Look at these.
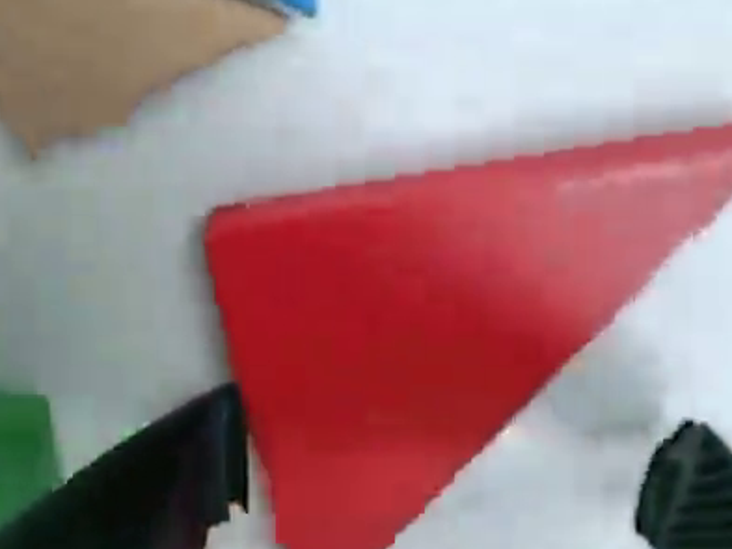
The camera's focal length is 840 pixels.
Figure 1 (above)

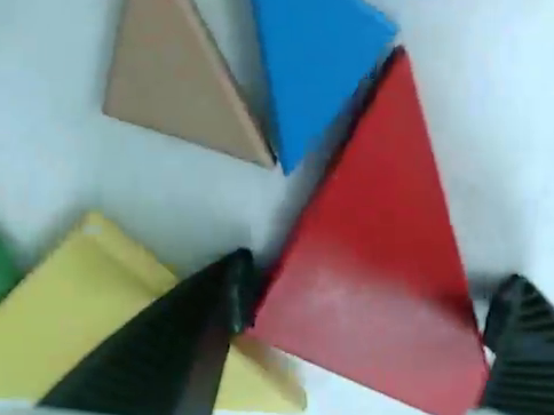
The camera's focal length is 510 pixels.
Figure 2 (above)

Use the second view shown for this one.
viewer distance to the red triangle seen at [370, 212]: 0.11 m.
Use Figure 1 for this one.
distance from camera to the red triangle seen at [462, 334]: 0.11 m.
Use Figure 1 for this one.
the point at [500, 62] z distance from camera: 0.10 m.
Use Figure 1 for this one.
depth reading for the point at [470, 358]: 0.11 m.
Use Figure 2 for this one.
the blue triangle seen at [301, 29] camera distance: 0.09 m.
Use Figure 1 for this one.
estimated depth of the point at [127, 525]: 0.09 m.
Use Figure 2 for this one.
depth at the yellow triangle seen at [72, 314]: 0.13 m.
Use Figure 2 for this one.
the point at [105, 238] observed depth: 0.12 m.
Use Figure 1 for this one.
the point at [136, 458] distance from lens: 0.10 m.
